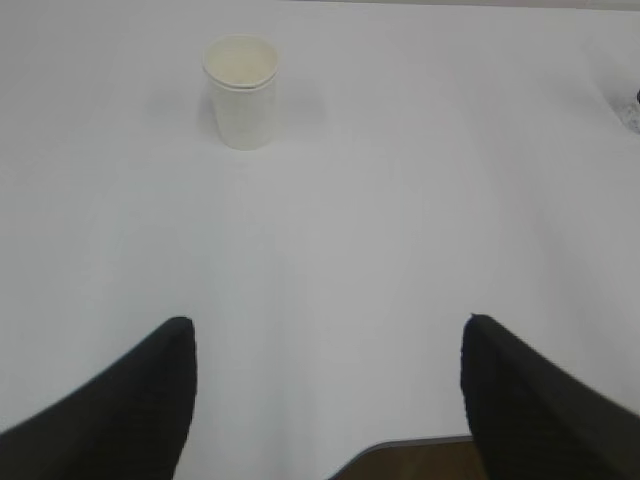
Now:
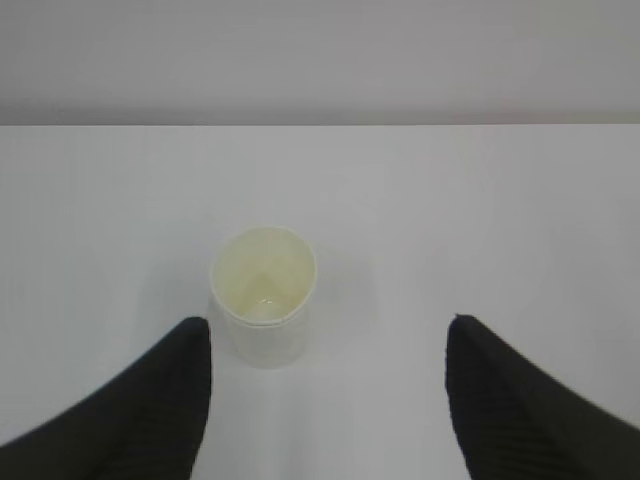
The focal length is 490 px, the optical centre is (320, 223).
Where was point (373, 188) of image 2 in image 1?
[323, 43]
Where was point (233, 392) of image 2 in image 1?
[218, 163]
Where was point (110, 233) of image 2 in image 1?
[112, 66]
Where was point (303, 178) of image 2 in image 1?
[267, 35]
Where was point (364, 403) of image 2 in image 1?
[312, 170]
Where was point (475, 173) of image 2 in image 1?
[404, 36]
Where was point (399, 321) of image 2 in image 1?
[339, 126]
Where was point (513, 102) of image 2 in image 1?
out of view
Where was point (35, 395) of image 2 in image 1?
[70, 161]
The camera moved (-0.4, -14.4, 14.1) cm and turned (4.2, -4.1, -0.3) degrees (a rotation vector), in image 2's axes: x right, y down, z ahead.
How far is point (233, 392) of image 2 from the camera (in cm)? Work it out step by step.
Same point in image 1: (218, 163)
Lens distortion: small
With the camera's turn undone = (218, 163) rotated by (-4.2, 4.1, 0.3) degrees = (255, 199)
Parallax in y = 199 − 392 = -193 px
Pixels from centre = 199 − 223 = -24 px
Depth = (focal length × move down − pixels from centre × move ahead) / parallax = (490 × (-14.4) − (-24) × 14.1) / (-193) = (-7056 − (-338.4)) / (-193) = -6717.6 / (-193) = 34.8 cm
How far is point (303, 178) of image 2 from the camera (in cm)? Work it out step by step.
Same point in image 1: (267, 35)
Lens distortion: small
With the camera's turn undone = (267, 35) rotated by (-4.2, 4.1, 0.3) degrees = (304, 76)
Parallax in y = 76 − 178 = -102 px
Pixels from centre = 76 − 223 = -147 px
Depth = (focal length × move down − pixels from centre × move ahead) / parallax = (490 × (-14.4) − (-147) × 14.1) / (-102) = (-7056 − (-2072.7)) / (-102) = -4983.3 / (-102) = 48.9 cm
